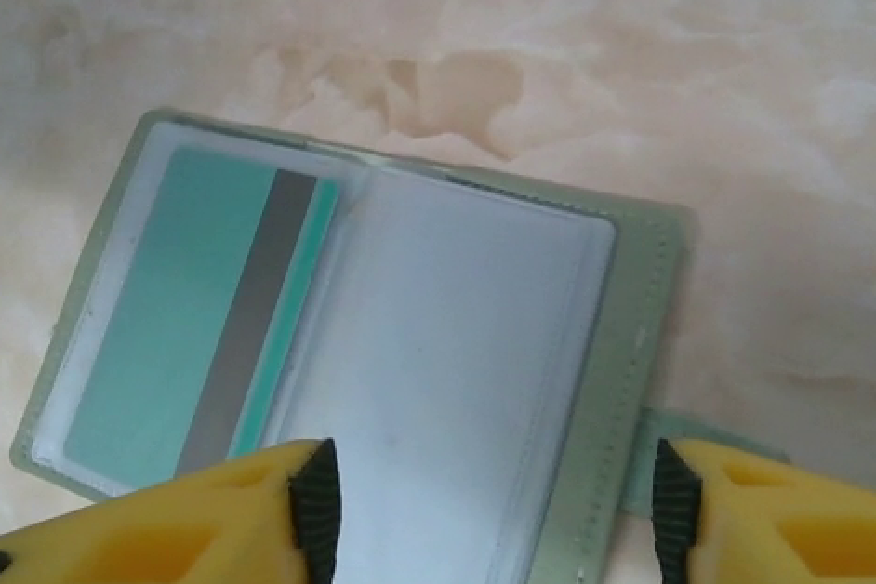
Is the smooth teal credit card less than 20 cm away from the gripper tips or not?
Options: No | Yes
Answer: Yes
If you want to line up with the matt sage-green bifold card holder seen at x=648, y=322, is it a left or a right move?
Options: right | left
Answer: right
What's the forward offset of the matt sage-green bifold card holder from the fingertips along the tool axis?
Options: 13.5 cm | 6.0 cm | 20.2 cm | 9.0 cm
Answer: 6.0 cm
